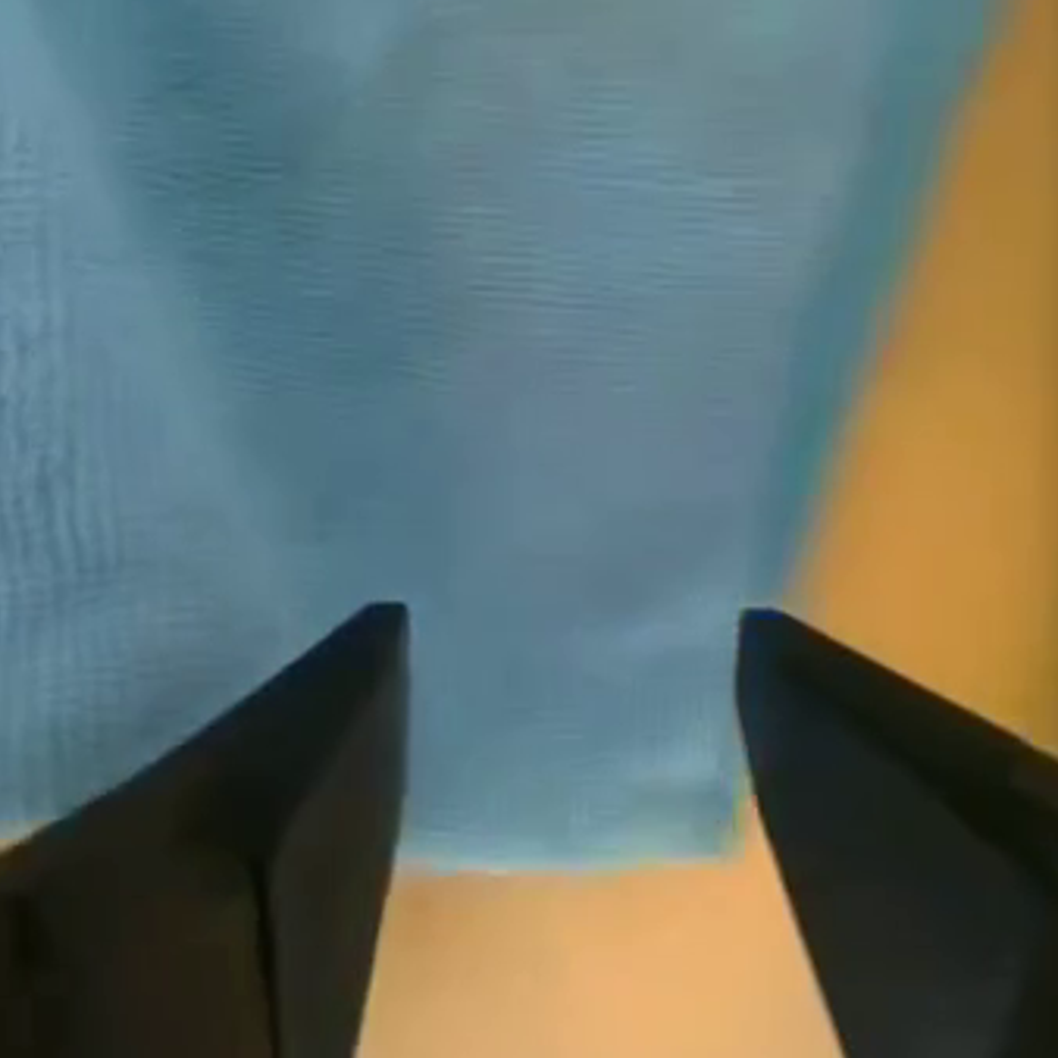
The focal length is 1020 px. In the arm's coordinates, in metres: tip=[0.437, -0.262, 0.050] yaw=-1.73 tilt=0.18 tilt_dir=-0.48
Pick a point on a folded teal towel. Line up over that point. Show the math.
Folded teal towel: pixel (327, 352)
Spot straight below the gripper: (536, 576)
Error right in the picture ≈ -0.031 m
Error up in the picture ≈ 0.034 m
Picture right, in the arm's axes = (cos(yaw), sin(yaw)) = (cos(-1.73), sin(-1.73)) = (-0.159, -0.987)
Picture up, in the arm's axes = (-sin(yaw), cos(yaw)) = (0.987, -0.159)
Move = error right × picture right + error up × picture up = -0.031 × (-0.159, -0.987) + 0.034 × (0.987, -0.159) = (0.038, 0.025) m
Target = tip + move = (0.437, -0.262) + (0.038, 0.025) = (0.475, -0.237) m
Length of the move = √(0.038² + 0.025²) = 0.045 m
Already lined up (within 0.02 m)? 0.045 ≥ 0.02, so no
